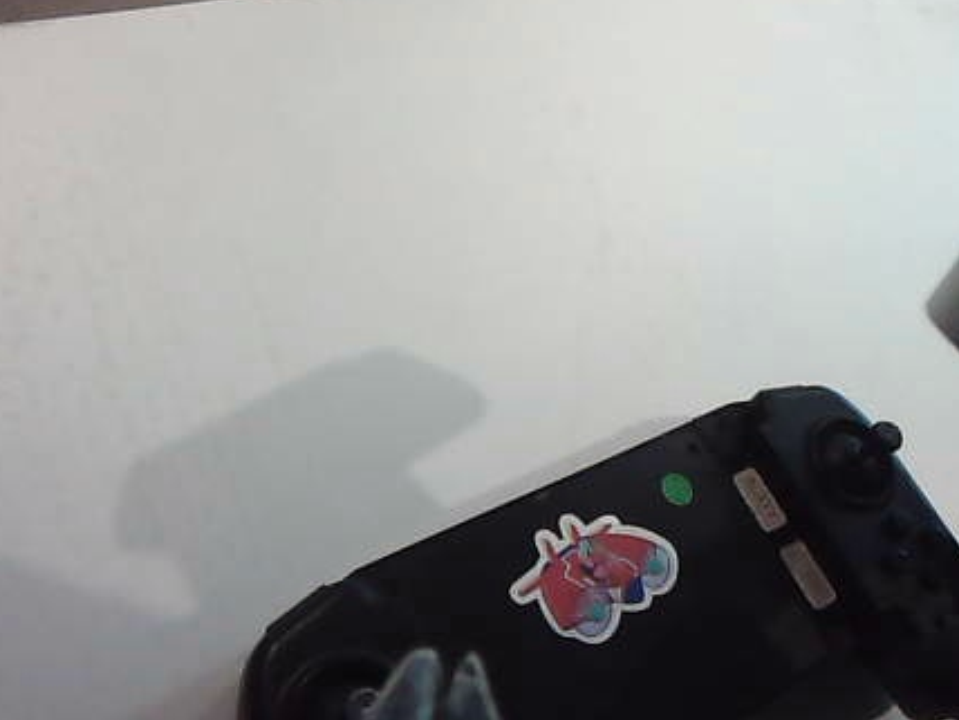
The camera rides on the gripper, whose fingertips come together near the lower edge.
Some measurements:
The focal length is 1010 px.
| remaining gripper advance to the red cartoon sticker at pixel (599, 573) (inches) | 5.6 |
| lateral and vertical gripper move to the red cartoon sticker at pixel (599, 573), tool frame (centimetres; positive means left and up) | (-2.4, -12.3) |
